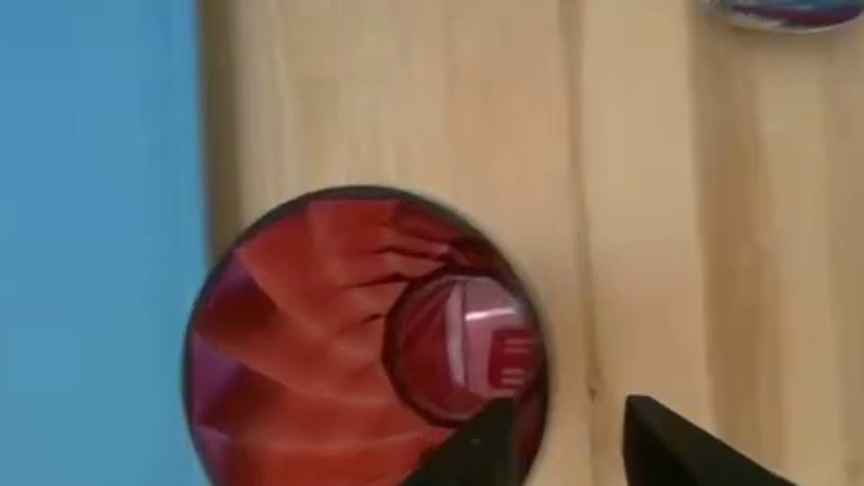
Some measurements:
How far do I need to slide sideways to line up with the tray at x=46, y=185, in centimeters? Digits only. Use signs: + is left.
22.1

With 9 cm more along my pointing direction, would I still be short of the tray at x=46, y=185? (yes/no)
Yes

